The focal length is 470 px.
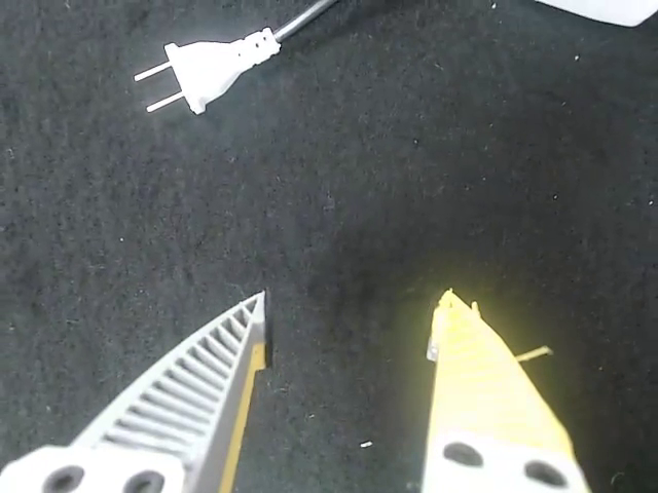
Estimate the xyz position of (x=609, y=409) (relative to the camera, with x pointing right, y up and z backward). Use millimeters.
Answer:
(100, -58, -161)

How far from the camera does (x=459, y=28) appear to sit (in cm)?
18.1

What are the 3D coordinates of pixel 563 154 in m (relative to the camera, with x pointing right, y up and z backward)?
(0.090, 0.031, -0.172)

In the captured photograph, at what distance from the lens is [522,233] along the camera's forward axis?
0.170 m

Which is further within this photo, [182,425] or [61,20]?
[61,20]

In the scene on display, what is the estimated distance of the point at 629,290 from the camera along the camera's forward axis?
0.543 ft

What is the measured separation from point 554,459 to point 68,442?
0.543 ft

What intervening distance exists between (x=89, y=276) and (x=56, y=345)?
0.028 m

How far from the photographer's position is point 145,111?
18.5 cm

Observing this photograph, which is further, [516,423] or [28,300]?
[28,300]

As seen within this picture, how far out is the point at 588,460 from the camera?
0.522 ft

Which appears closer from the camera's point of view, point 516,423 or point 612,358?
point 516,423

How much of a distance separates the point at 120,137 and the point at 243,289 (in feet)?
0.254

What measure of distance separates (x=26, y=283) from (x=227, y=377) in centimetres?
12.4

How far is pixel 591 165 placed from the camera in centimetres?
17.1

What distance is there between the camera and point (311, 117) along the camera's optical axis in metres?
0.180

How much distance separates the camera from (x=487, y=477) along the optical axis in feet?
0.233
